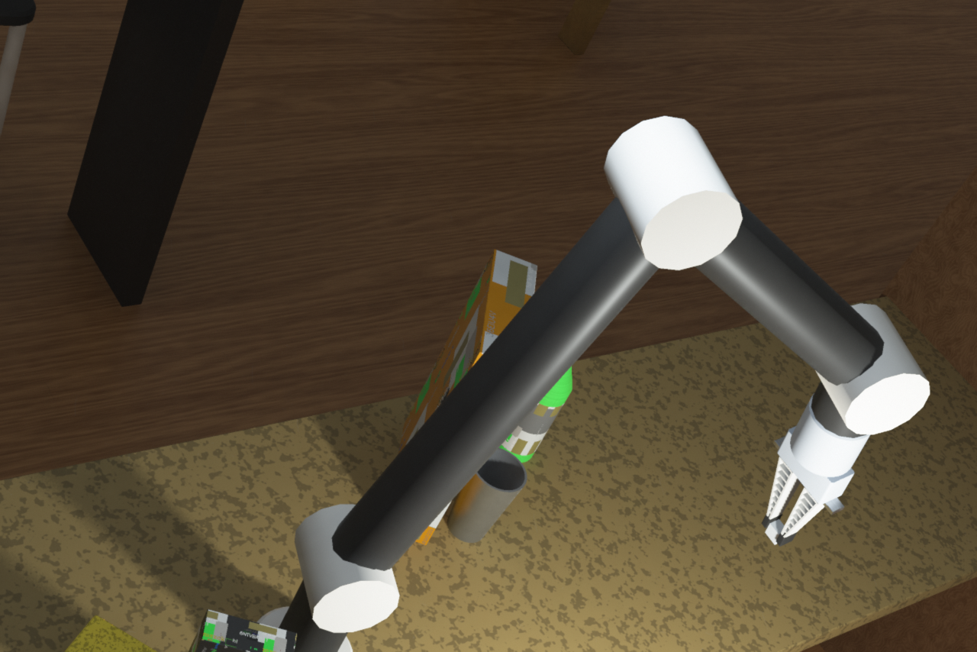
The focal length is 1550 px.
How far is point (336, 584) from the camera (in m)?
1.52
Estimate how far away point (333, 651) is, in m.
1.63
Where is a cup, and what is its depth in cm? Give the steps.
Location: (486, 496)
Edges: (454, 535), (516, 458)
Size in pixels = √((516 − 454)² + (535 − 458)²) = 99 px
Actual size ≈ 12.4 cm
Depth = focal length × actual size ÷ size in pixels = 1550 × 12.4 ÷ 99 = 194.1 cm
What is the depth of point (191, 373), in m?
2.86
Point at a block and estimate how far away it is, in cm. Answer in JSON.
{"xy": [775, 530], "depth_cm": 175.7}
